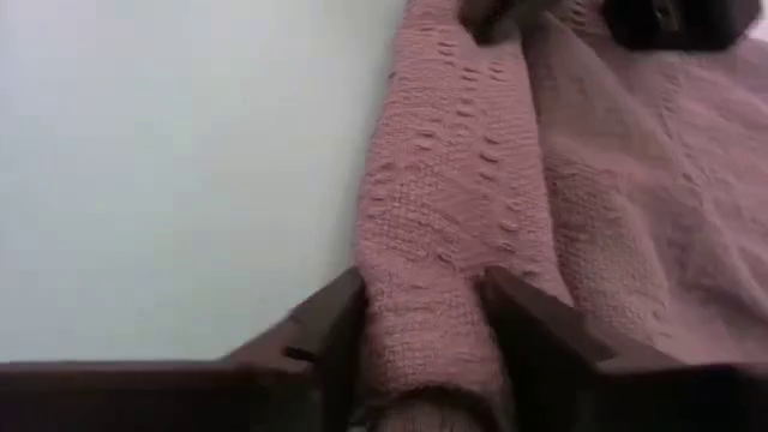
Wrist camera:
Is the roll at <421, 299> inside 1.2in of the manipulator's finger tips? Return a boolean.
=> True
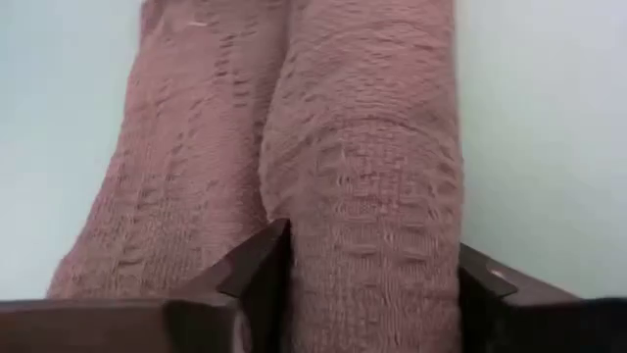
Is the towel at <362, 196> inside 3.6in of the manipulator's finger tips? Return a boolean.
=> True
